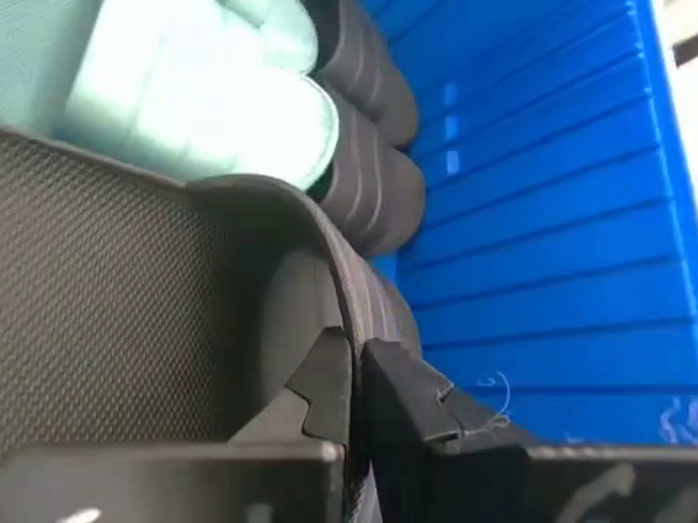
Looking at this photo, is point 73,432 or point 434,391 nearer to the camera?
point 434,391

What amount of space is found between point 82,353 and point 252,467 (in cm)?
14.4

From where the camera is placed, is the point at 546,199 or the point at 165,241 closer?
the point at 165,241

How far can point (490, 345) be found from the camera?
0.317m

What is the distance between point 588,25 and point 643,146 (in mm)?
98

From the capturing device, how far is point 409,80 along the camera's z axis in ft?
1.357

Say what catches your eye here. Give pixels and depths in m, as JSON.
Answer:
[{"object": "black slide", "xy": [15, 262], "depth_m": 0.146}]

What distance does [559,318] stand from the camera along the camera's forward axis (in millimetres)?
289

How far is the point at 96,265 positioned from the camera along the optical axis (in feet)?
0.524

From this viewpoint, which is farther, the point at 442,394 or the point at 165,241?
the point at 165,241

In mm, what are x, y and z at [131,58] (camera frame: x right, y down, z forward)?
(-87, -81, 181)

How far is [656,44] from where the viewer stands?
289 mm

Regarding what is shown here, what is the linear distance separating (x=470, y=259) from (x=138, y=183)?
9.44 inches

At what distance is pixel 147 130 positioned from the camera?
7.41 inches

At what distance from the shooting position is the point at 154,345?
6.53 inches

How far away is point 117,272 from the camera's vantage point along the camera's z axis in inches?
6.44

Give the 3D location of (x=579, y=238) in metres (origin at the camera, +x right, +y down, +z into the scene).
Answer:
(0.136, -0.013, 0.291)

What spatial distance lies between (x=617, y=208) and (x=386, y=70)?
0.184 metres
